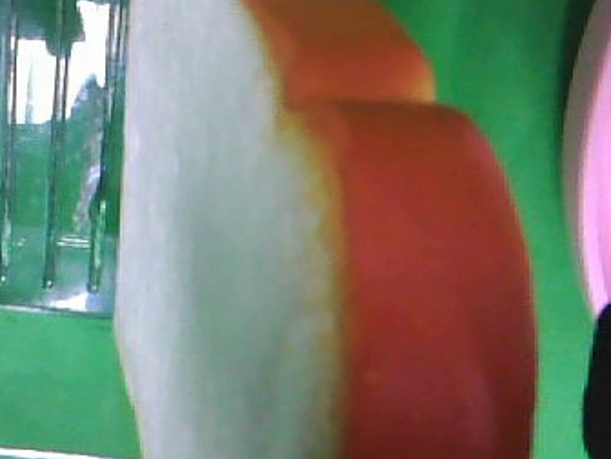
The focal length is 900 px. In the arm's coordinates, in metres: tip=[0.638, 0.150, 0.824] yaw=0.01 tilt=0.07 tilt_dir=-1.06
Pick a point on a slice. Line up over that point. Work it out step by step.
Slice: at (266, 339)
Where the gripper would land: (225, 373)
Offset right in the picture ≈ 0.002 m
Offset up in the picture ≈ 0.023 m
Picture right, in the arm's axes = (cos(yaw), sin(yaw)) = (cos(0.01), sin(0.01)) = (1.000, 0.010)
Picture up, in the arm's axes = (-sin(yaw), cos(yaw)) = (-0.010, 1.000)
Move = offset right · picture right + offset up · picture up = 0.002 · (1.000, 0.010) + 0.023 · (-0.010, 1.000) = (0.002, 0.023) m
New position = tip + move = (0.638, 0.150) + (0.002, 0.023) = (0.640, 0.173) m
Distance to move = √(0.002² + 0.023²) = 0.023 m
Lined up to begin with (within 0.02 m)? 0.023 ≥ 0.02, so no
